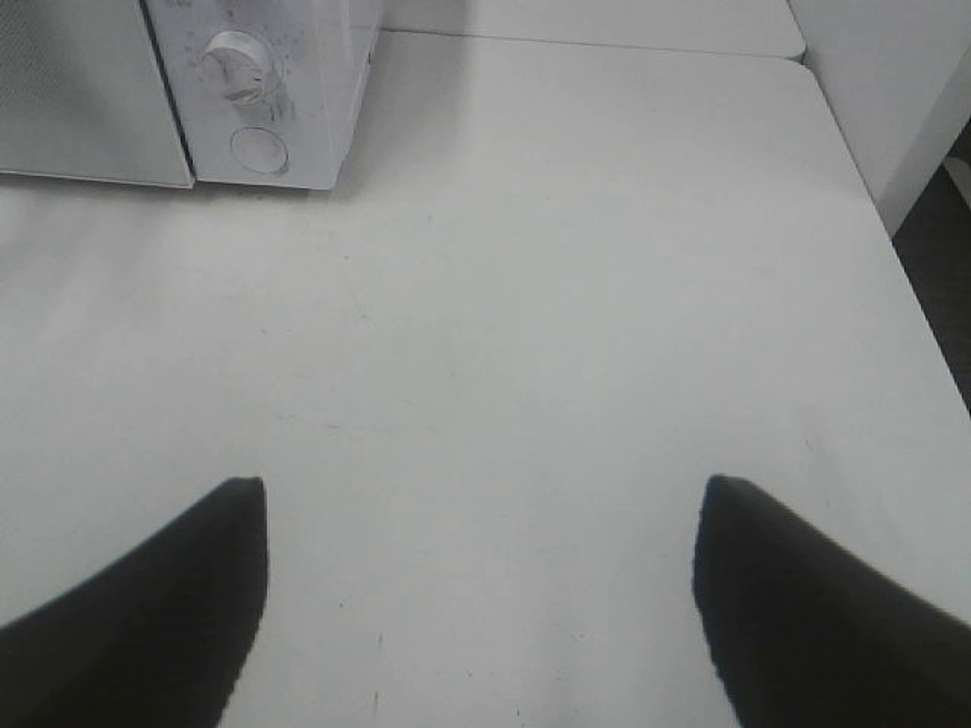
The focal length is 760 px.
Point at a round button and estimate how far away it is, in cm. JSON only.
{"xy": [258, 147], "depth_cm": 48.9}
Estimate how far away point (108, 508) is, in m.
0.376
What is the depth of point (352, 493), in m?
0.388
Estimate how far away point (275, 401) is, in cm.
42.2
